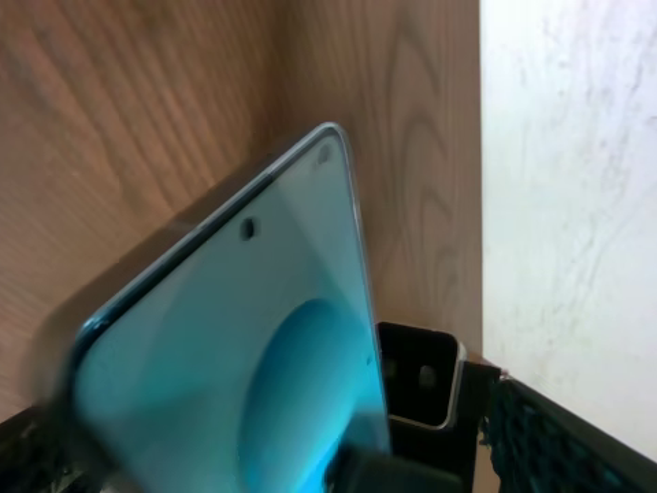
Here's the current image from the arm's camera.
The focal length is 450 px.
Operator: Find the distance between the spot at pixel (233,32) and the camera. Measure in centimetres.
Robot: The depth is 25.6cm.
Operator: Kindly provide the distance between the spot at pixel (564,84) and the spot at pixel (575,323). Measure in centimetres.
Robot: Straight line: 40.7cm.
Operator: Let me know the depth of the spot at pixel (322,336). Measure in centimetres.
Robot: It's about 9.3cm away.
